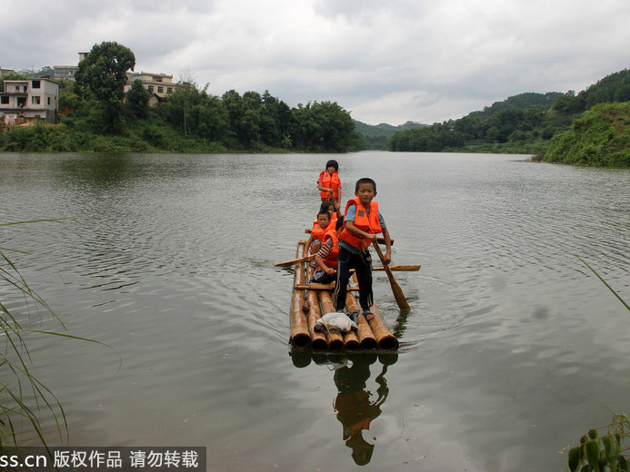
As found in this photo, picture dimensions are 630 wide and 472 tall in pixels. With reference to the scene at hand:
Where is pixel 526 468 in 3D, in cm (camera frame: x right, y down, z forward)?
(165, 182, 406)

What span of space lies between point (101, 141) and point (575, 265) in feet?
192

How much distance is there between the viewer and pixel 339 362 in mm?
5841

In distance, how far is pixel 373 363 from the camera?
5.84 metres

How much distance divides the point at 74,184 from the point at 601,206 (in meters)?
21.4

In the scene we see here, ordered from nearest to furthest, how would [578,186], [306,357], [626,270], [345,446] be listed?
[345,446], [306,357], [626,270], [578,186]

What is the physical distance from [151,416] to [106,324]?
253 centimetres

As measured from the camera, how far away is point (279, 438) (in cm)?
431

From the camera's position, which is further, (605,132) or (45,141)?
(45,141)

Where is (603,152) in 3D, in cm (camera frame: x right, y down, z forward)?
(2471, -713, 4480)

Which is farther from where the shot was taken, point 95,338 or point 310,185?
point 310,185

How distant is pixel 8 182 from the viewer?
22325 millimetres

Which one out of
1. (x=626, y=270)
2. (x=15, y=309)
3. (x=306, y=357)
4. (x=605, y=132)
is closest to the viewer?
(x=306, y=357)

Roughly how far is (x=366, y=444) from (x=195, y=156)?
58751mm

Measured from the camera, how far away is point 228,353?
19.6 feet

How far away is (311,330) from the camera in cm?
613

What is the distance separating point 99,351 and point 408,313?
13.8 feet

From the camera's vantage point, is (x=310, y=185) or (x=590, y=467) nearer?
(x=590, y=467)

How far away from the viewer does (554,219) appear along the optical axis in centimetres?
1619

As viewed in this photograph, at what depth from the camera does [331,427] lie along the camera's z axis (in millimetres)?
4546

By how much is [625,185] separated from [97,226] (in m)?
25.0

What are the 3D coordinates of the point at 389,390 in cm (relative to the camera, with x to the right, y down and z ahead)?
(75, 156, 523)

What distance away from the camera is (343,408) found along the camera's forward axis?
16.0 ft
